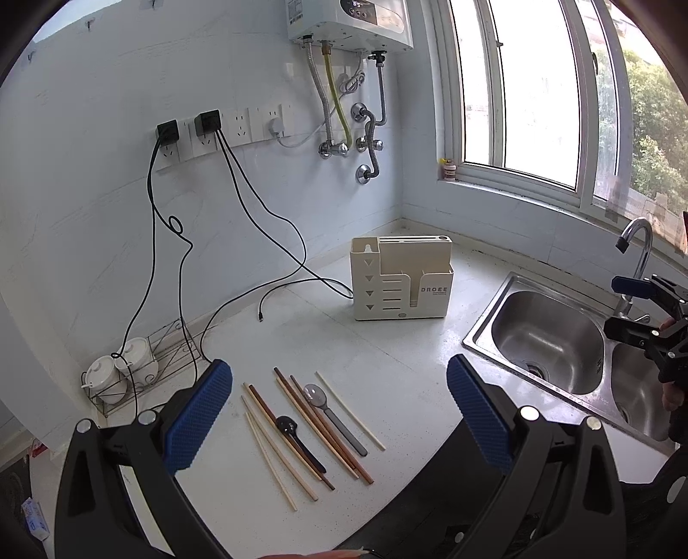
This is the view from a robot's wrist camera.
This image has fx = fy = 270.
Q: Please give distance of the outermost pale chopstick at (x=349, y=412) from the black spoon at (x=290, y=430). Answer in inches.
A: approx. 4.0 inches
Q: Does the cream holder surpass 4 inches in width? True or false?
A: true
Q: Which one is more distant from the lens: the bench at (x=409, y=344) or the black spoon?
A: the bench
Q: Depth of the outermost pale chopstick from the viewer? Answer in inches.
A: approx. 15.9 inches
